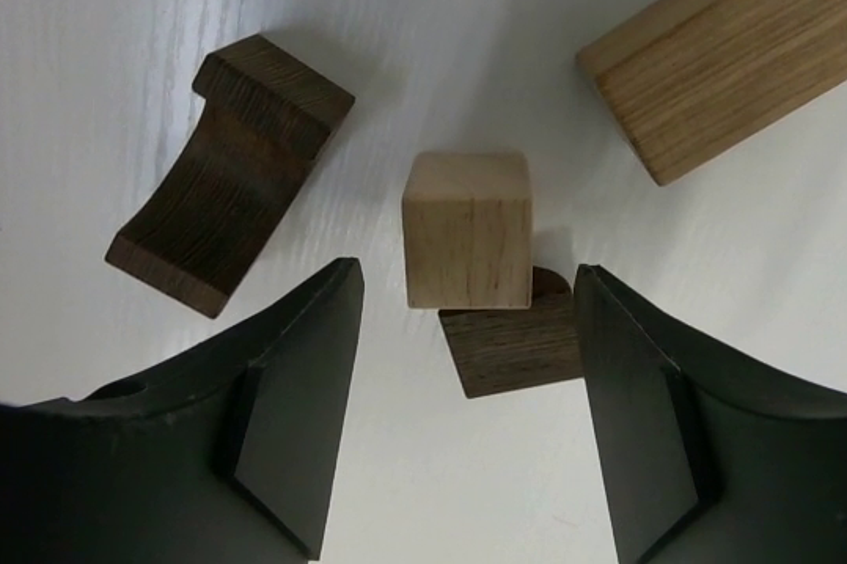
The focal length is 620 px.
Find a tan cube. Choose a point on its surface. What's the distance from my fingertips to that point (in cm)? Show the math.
Where the fingertips would meet: pixel (461, 284), depth ~ 14.9 cm
Tan cube: pixel (467, 203), depth ~ 13.6 cm
Forward = object depth - fingertip depth = 13.6 - 14.9 = -1.3 cm
Right of the fingertips ~ 0.1 cm
Down from the fingertips ~ -2.0 cm
Distance = sqrt(forward**2 + right**2 + down**2) = sqrt((-1.3)**2 + 0.1**2 + (-2.0)**2) = 2.4 cm
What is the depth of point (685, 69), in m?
0.125
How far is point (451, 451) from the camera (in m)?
0.201
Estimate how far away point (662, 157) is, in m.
0.131
